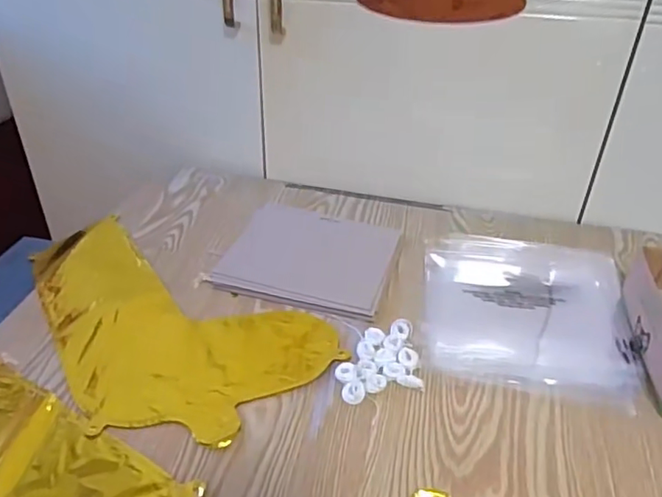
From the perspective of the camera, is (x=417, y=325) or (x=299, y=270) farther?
(x=299, y=270)

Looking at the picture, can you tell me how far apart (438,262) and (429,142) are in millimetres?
210

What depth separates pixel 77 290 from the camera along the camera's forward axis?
64.3 cm

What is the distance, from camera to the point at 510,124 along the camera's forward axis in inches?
31.02

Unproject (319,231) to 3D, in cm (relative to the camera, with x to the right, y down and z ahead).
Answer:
(-1.4, -2.1, 73.5)

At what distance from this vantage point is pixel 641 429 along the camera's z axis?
51.2 centimetres

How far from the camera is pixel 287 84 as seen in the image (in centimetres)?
80.1

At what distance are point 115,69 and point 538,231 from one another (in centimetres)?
92.3

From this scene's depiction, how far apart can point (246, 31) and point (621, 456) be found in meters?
0.677

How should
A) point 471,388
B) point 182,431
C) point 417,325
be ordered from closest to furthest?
1. point 182,431
2. point 471,388
3. point 417,325

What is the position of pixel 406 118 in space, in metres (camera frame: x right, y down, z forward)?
(0.109, -0.186, 0.813)

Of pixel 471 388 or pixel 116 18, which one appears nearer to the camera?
pixel 471 388

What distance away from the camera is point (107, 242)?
0.724 metres

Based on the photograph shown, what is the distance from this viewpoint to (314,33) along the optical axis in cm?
75.3

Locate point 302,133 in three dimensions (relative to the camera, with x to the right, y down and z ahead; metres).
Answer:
(-0.043, -0.171, 0.840)

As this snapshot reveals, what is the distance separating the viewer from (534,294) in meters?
0.663

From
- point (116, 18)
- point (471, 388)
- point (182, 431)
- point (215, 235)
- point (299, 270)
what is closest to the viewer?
point (182, 431)

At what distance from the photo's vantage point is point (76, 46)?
3.654 feet

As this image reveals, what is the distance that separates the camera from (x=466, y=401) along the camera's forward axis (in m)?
0.533

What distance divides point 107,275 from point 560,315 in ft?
1.725

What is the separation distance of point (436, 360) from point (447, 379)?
2.3cm

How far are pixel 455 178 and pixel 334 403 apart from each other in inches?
17.33

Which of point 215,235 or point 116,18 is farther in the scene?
point 116,18
